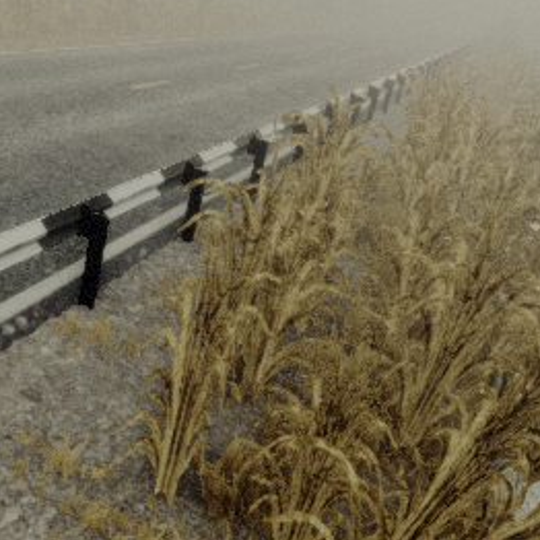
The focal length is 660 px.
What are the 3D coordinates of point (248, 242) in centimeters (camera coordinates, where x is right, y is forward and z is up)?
(-18, 500, 24)

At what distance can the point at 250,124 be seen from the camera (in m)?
12.7

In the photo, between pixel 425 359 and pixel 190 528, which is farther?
pixel 425 359

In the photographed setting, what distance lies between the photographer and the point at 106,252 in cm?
661

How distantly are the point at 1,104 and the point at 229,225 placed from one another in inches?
266

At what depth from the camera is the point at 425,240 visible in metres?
6.05

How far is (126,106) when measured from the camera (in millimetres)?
11575

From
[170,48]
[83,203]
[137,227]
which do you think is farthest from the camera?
[170,48]

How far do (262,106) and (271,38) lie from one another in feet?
50.1

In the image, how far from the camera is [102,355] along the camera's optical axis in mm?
5391

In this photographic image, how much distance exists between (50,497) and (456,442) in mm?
2322

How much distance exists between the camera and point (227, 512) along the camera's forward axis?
4339mm

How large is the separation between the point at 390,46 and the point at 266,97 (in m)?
23.2

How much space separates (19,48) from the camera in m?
14.9

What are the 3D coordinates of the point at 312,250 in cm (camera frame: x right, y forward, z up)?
(34, 597, 22)

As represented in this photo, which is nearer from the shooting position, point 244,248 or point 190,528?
point 190,528

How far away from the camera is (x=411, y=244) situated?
632cm

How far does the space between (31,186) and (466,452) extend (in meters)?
5.42

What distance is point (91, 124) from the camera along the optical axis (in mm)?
10035

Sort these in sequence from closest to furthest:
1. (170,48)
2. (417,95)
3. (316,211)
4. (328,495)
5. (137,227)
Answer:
(328,495) < (316,211) < (137,227) < (417,95) < (170,48)

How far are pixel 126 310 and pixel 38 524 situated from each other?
241cm

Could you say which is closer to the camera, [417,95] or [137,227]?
[137,227]
